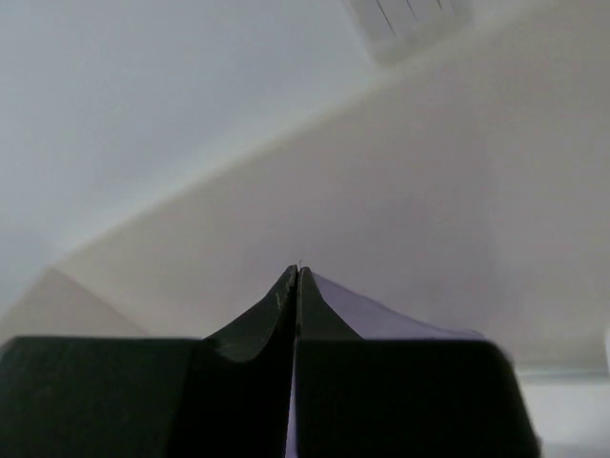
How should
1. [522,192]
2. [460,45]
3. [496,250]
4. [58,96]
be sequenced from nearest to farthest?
[460,45] < [522,192] < [496,250] < [58,96]

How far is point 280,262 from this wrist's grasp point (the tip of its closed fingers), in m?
0.42

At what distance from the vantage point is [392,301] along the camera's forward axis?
22.21 inches

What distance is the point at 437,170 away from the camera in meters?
0.38

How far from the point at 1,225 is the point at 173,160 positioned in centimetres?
52.2

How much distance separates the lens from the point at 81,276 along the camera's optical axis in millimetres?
778

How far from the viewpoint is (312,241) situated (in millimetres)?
509

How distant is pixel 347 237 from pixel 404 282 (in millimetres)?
113

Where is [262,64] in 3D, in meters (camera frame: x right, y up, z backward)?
(-0.055, 0.174, -0.401)

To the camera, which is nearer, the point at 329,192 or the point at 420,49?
the point at 420,49

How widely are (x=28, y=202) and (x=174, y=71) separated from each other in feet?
1.54

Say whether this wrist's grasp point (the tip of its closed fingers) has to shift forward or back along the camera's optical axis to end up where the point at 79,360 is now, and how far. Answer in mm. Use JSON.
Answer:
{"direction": "back", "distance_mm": 116}

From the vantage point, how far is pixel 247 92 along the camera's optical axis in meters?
0.43

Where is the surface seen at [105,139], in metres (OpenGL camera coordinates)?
(-0.298, 0.124, -0.530)

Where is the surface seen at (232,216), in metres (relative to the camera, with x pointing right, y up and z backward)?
(-0.113, 0.014, -0.519)

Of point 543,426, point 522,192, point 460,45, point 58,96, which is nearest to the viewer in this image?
point 460,45

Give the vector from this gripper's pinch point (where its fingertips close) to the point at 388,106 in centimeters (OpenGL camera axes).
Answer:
(7.7, 13.2, -20.4)

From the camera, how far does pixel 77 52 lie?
1.458 ft

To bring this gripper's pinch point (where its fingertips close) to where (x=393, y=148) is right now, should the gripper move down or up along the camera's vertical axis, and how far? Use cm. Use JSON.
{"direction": "up", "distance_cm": 9.8}

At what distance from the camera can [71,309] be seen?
2.671ft

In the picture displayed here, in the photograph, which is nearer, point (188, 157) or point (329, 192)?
point (329, 192)

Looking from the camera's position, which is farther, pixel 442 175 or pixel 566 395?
pixel 566 395

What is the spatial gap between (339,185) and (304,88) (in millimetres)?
114

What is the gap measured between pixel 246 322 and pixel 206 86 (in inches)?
16.04

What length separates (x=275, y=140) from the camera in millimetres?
451

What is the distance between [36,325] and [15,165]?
1.122 ft

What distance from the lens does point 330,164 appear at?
41.4 centimetres
